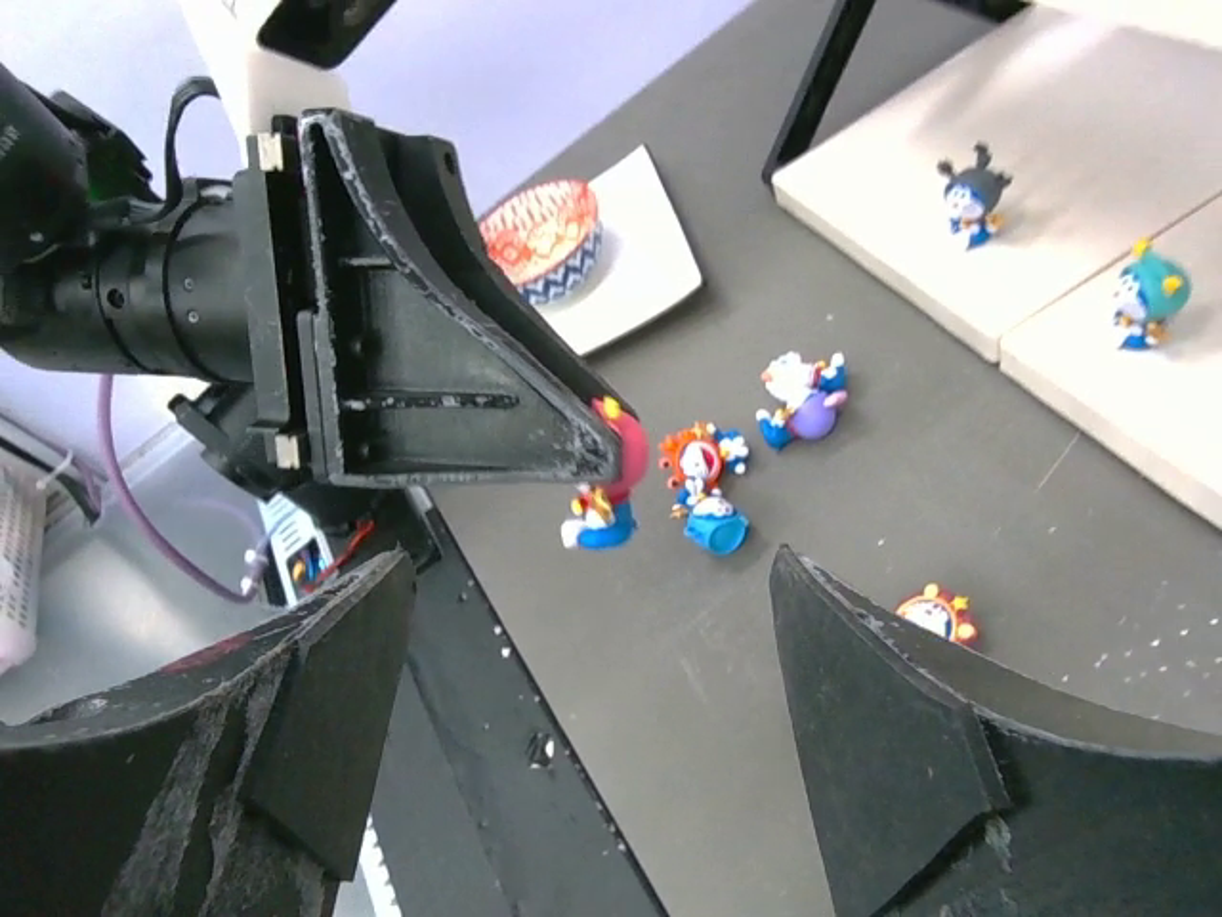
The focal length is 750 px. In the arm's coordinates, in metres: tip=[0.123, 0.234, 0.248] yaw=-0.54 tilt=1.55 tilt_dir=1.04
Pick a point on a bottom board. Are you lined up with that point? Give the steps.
Bottom board: at (1142, 402)
Spot straight below the gripper: (821, 833)
Error right in the picture: about 0.183 m
Error up in the picture: about 0.158 m
Picture right, in the arm's axes = (cos(yaw), sin(yaw)) = (cos(-0.54), sin(-0.54)) = (0.858, -0.514)
Picture up, in the arm's axes = (-sin(yaw), cos(yaw)) = (0.514, 0.858)
Move = error right * picture right + error up * picture up = 0.183 * (0.858, -0.514) + 0.158 * (0.514, 0.858) = (0.238, 0.042) m
Goal = tip + move = (0.123, 0.234) + (0.238, 0.042) = (0.361, 0.276) m
Distance to move = sqrt(0.238^2 + 0.042^2) = 0.242 m
Lined up (within 0.02 m)? 0.242 >= 0.02, so no
